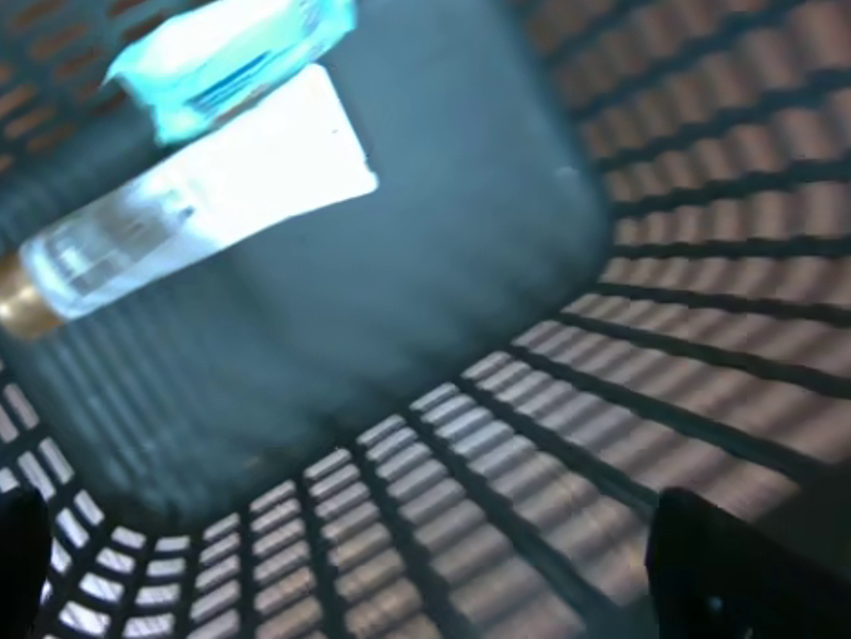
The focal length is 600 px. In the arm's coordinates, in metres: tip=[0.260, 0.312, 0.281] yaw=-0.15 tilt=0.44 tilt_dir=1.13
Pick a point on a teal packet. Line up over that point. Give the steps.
Teal packet: at (234, 46)
Going straight down, the gripper lands at: (280, 351)
Gap right in the image ≈ -0.024 m
Gap up in the image ≈ 0.155 m
Image right, in the arm's axes = (cos(yaw), sin(yaw)) = (cos(-0.15), sin(-0.15)) = (0.989, -0.149)
Image up, in the arm's axes = (-sin(yaw), cos(yaw)) = (0.149, 0.989)
Move = gap right · image right + gap up · image up = -0.024 · (0.989, -0.149) + 0.155 · (0.149, 0.989) = (-0.001, 0.157) m
Goal = tip + move = (0.260, 0.312) + (-0.001, 0.157) = (0.259, 0.469) m
Distance to move = √((-0.001)² + 0.157²) = 0.157 m
Lined up already (within 0.02 m)? 0.157 ≥ 0.02, so no
